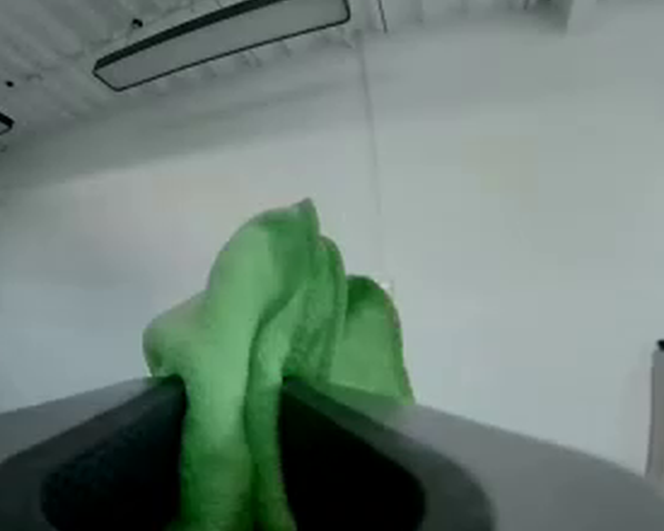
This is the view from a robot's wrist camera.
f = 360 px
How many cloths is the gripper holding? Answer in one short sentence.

The gripper is holding one cloth.

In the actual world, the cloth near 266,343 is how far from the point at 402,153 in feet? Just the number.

4.8

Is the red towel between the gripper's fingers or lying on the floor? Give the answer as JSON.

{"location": "between the gripper's fingers", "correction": "the towel is green, not red"}

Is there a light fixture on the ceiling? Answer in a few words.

Yes, there is.

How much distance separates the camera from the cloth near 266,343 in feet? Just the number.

0.4

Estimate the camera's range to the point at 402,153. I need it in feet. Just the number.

4.8

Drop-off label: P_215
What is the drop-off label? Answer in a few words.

P_215

